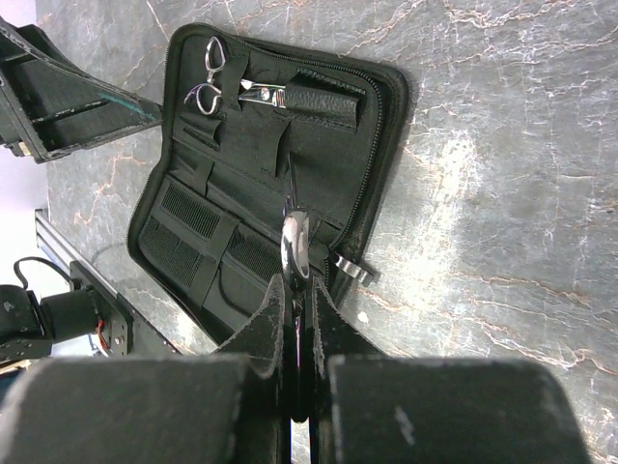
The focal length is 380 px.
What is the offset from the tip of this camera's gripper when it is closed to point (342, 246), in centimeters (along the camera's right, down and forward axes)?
(2.3, -1.3, 7.8)

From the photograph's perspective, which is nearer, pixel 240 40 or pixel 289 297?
pixel 289 297

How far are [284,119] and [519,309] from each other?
0.17 metres

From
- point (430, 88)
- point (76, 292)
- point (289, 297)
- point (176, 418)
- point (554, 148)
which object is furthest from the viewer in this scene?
point (76, 292)

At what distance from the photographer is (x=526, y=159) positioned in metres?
0.16

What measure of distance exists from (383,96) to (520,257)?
0.332 ft

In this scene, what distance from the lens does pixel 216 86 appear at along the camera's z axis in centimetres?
28.1

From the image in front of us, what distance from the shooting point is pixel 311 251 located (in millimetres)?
242

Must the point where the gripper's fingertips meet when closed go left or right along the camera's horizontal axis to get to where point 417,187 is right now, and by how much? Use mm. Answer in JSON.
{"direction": "right", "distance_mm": 60}

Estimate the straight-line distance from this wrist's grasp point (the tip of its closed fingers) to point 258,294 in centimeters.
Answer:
12.0

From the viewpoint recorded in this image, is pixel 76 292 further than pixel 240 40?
Yes

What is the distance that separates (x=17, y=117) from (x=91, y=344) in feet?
1.42

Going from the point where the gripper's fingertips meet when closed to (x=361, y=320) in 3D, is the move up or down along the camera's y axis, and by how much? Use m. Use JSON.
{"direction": "down", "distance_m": 0.034}

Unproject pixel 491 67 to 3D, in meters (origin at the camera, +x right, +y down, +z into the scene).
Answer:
(0.082, -0.074, 0.167)

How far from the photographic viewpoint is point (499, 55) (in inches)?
6.47

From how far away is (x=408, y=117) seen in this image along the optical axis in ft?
0.64

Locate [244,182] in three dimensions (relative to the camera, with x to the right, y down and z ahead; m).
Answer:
(-0.046, -0.037, 0.279)

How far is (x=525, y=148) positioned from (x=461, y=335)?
0.10 m

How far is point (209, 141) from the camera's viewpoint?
0.30m

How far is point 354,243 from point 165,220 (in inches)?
7.57

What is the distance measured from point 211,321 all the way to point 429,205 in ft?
0.59

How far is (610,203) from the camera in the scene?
146mm

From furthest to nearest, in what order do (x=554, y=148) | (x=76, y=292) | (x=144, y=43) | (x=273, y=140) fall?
(x=76, y=292) > (x=144, y=43) > (x=273, y=140) > (x=554, y=148)

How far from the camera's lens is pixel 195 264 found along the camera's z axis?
0.30 metres

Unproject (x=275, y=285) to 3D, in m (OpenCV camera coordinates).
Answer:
(-0.011, 0.018, 0.132)

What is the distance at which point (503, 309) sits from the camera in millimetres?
178

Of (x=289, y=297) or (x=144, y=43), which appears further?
(x=144, y=43)
